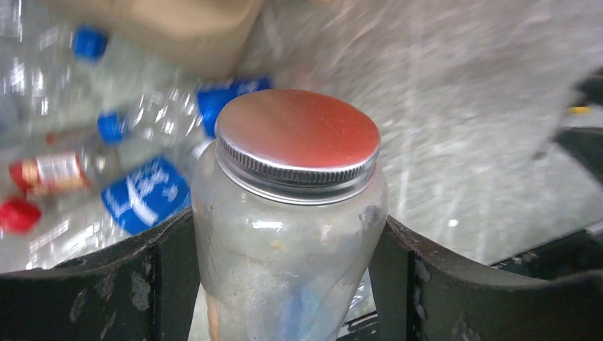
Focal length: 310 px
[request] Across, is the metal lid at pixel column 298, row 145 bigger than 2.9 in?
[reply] no
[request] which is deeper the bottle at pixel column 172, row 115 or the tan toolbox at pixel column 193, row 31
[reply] The bottle is farther.
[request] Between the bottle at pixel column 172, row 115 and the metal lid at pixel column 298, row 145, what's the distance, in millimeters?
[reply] I get 251 mm.
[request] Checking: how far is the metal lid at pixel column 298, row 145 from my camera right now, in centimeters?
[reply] Around 8.6 cm.
